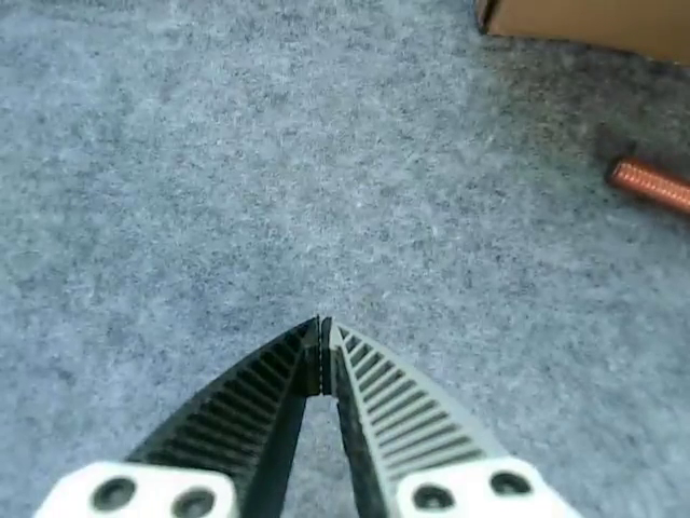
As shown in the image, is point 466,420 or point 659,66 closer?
point 466,420

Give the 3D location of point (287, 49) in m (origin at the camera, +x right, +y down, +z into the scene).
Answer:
(-0.018, -0.065, 0.151)

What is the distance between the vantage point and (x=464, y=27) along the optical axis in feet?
0.49

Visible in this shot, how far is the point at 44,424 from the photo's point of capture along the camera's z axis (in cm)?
14.0

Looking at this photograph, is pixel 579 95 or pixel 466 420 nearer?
pixel 466 420

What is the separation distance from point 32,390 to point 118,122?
0.08 metres

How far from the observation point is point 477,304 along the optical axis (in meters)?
0.14

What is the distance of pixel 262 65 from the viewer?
150 millimetres

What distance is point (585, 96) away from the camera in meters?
0.15

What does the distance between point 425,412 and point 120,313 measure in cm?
9.8

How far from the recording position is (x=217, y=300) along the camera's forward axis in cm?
14.3

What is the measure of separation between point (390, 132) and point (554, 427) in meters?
0.10

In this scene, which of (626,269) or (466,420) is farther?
(626,269)

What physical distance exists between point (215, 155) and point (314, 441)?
89 millimetres

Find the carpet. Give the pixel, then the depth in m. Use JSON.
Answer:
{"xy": [216, 162], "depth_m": 0.147}

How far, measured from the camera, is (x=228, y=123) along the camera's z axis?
0.487ft

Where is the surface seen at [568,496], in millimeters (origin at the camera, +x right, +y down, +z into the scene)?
(61, 65, 133)

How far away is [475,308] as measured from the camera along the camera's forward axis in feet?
0.46
